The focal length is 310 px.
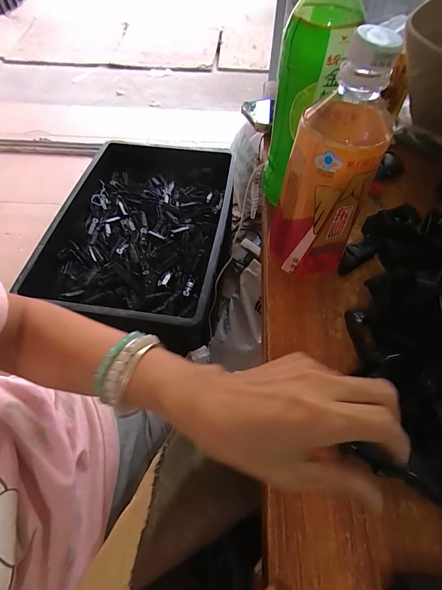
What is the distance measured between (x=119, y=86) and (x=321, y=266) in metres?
2.09

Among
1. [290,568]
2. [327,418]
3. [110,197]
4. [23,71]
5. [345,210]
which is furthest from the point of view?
[23,71]

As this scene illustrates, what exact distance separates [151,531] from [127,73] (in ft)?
7.55

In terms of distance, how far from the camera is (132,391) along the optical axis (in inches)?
8.74

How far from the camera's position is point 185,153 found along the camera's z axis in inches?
36.35

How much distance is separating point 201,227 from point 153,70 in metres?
1.70

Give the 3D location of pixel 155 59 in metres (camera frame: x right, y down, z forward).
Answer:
(-0.409, -1.466, 1.948)

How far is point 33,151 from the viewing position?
1486mm

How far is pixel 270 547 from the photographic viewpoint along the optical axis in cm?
19.9

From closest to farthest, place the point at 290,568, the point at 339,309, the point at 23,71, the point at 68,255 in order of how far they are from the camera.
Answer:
1. the point at 290,568
2. the point at 339,309
3. the point at 68,255
4. the point at 23,71

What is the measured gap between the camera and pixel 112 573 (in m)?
0.21

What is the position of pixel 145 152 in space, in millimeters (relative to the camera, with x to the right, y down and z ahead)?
(-227, -429, 945)

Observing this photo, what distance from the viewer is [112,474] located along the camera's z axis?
1.027 feet

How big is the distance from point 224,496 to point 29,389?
0.23m

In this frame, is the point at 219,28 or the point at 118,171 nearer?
the point at 118,171

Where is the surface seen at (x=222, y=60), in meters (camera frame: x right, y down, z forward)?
(0.011, -1.436, 1.921)

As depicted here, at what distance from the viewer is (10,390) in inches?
12.65

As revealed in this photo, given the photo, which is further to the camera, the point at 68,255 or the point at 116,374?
the point at 68,255

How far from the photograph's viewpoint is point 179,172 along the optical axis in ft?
3.18

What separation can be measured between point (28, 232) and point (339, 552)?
1337 millimetres

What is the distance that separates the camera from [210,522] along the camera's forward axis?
29.3 cm

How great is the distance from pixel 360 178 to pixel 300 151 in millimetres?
46

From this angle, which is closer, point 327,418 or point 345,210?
point 327,418
